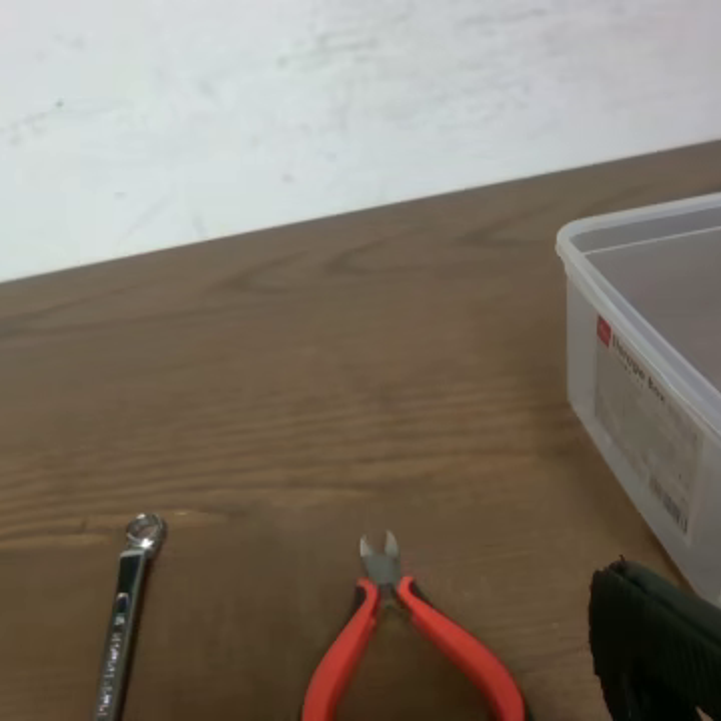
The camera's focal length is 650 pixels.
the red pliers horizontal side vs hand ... right
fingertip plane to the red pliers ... 14 centimetres
